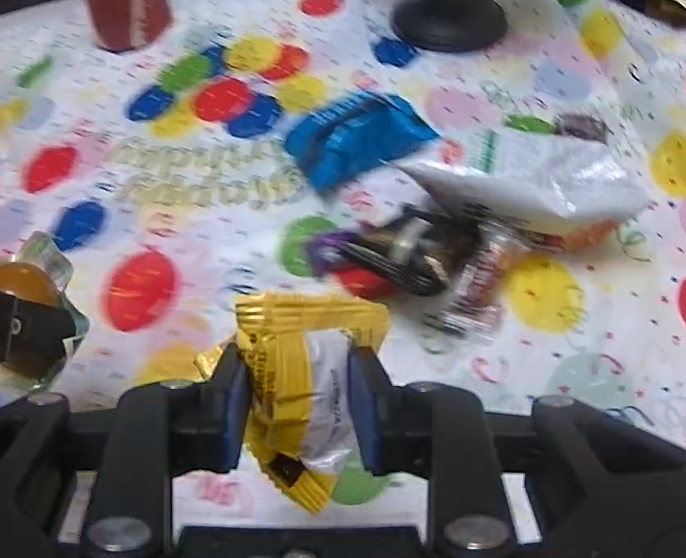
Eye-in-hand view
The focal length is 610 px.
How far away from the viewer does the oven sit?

I don't see any oven in this image.

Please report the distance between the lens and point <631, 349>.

27.4 centimeters

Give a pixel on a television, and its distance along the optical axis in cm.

No television in view, so I can't say.

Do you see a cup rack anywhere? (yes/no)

No

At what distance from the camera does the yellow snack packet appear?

13.6 centimeters

